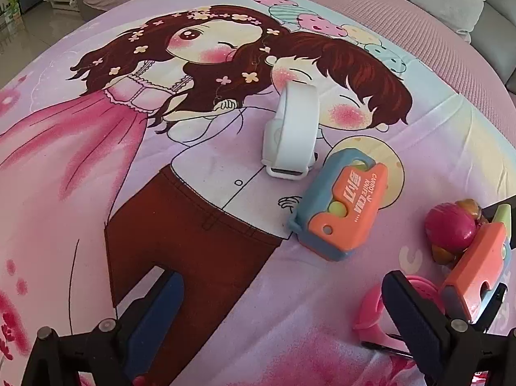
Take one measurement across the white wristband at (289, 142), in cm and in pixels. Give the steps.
Real size ≈ 5.8 cm
Opposite edges: (285, 179), (296, 81)
Size in the image = √((296 − 285)² + (179 − 81)²) = 99 px
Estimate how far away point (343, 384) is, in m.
0.106
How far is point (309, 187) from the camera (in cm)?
14.0
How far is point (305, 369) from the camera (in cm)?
10.8
